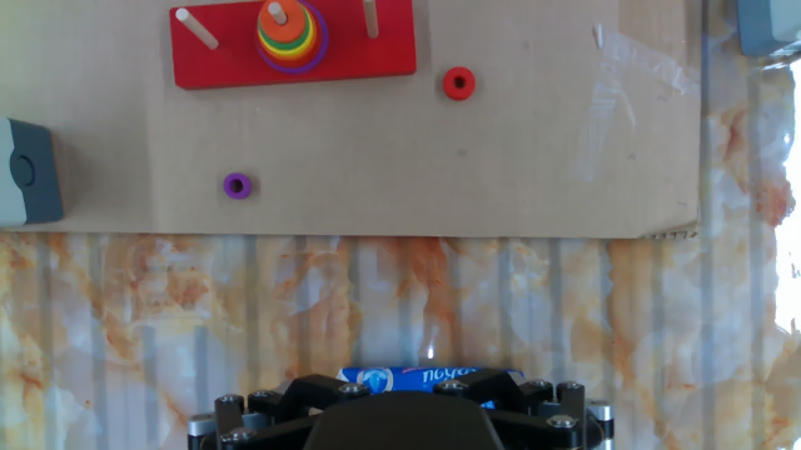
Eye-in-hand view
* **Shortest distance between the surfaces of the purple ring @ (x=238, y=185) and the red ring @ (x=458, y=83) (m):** 0.162 metres
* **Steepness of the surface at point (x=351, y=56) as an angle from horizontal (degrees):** 1°
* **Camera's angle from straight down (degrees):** 3°
